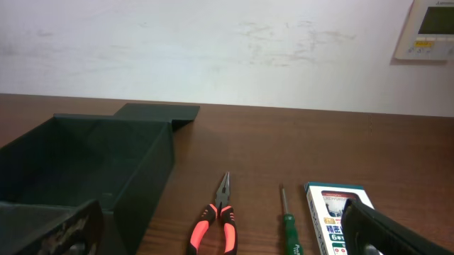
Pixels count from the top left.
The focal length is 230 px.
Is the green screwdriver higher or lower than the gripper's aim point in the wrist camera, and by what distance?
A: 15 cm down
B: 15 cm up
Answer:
A
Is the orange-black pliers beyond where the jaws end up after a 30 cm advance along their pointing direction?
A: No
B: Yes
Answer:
A
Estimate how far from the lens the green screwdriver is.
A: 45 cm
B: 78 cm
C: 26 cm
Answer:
C
